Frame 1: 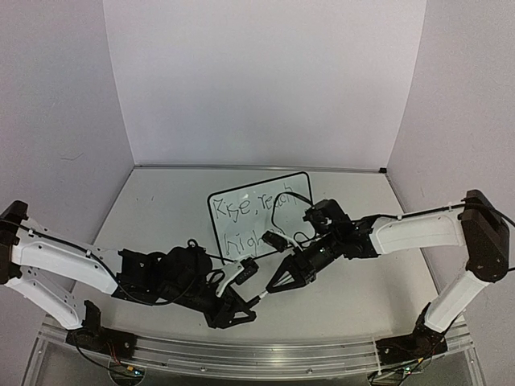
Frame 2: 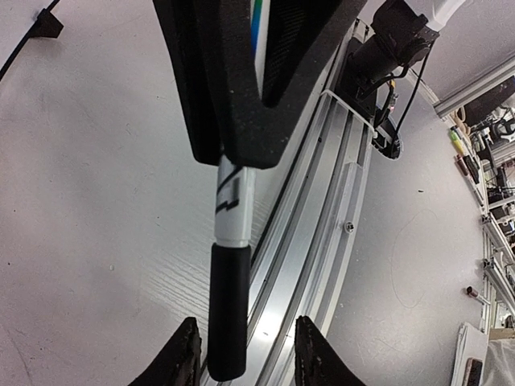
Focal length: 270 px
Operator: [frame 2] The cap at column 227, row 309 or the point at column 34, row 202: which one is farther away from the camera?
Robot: Comparing the point at column 34, row 202 and the cap at column 227, row 309, the more distant object is the point at column 34, row 202.
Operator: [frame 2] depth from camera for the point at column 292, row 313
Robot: The point at column 292, row 313 is at a depth of 21.0 centimetres.
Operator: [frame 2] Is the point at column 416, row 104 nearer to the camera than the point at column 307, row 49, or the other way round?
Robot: Between the point at column 416, row 104 and the point at column 307, row 49, the nearer to the camera turns out to be the point at column 307, row 49.
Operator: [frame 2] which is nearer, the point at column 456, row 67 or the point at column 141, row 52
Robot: Measured from the camera, the closer of the point at column 456, row 67 and the point at column 141, row 52 is the point at column 141, row 52.
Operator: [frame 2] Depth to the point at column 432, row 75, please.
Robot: Along the camera's viewing axis, the point at column 432, row 75 is 50.1 centimetres out.
